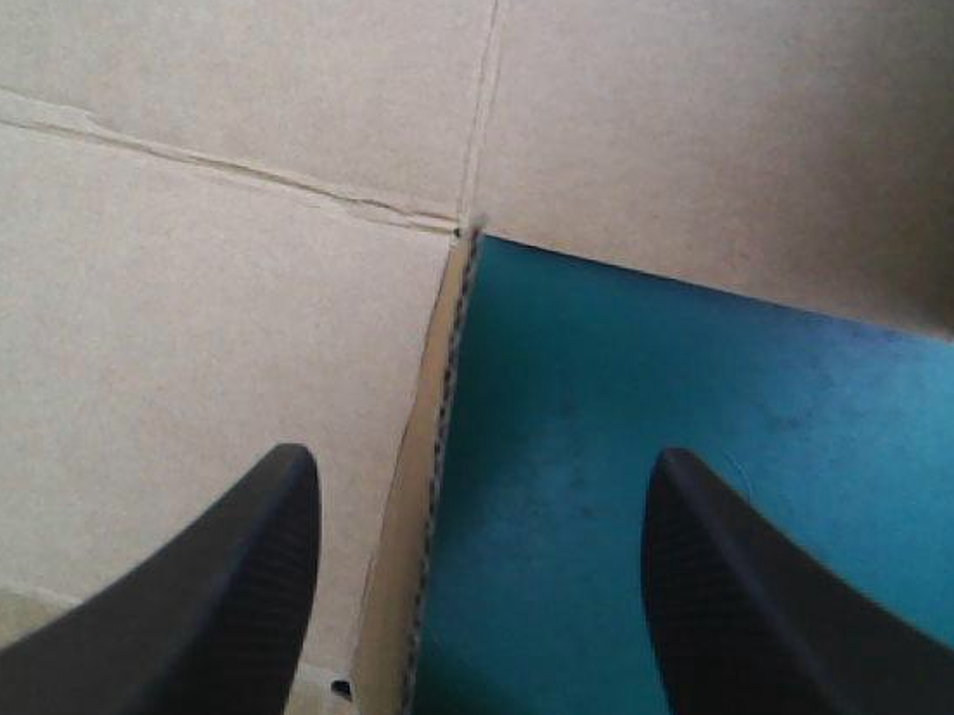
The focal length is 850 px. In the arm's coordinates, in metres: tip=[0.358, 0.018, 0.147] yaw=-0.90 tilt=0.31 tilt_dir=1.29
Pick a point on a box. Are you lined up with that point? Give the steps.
Box: pixel (217, 132)
Where the gripper would land: (534, 394)
Offset right in the picture ≈ -0.074 m
Offset up in the picture ≈ 0.058 m
Picture right, in the arm's axes = (cos(yaw), sin(yaw)) = (cos(-0.90), sin(-0.90)) = (0.622, -0.783)
Picture up, in the arm's axes = (-sin(yaw), cos(yaw)) = (0.783, 0.622)
Move = offset right · picture right + offset up · picture up = -0.074 · (0.622, -0.783) + 0.058 · (0.783, 0.622) = (-0.001, 0.094) m
Goal = tip + move = (0.358, 0.018) + (-0.001, 0.094) = (0.357, 0.112) m
Distance to move = √((-0.001)² + 0.094²) = 0.094 m
Lined up (within 0.02 m)? 0.094 ≥ 0.02, so no
